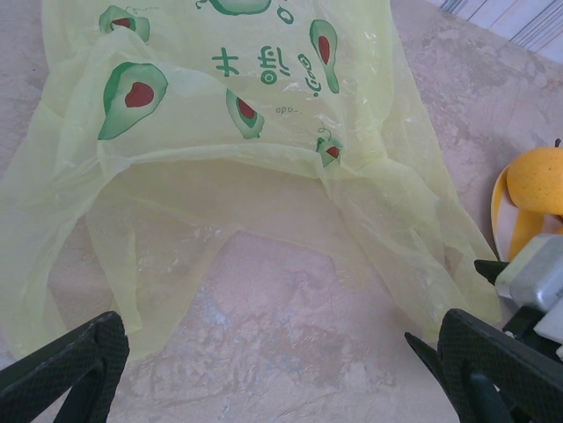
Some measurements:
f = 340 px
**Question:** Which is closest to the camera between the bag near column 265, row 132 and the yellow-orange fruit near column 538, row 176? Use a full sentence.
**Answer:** Of the bag near column 265, row 132 and the yellow-orange fruit near column 538, row 176, the lower depth value goes to the bag.

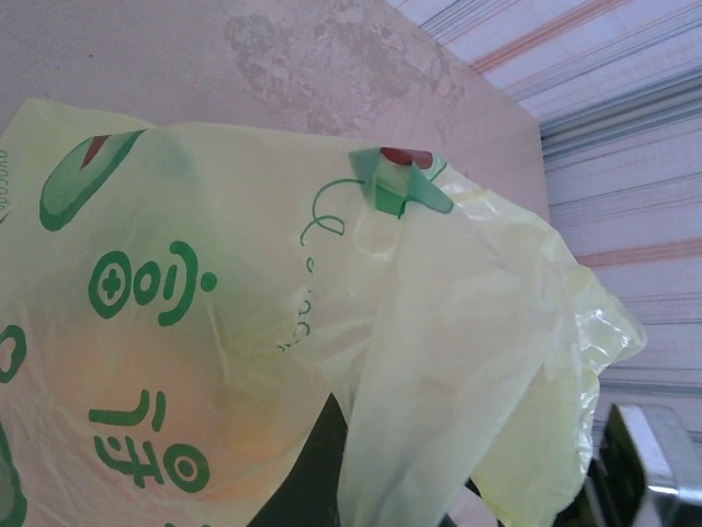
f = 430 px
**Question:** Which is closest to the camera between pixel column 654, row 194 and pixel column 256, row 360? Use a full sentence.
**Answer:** Of pixel column 654, row 194 and pixel column 256, row 360, the lower depth value goes to pixel column 256, row 360.

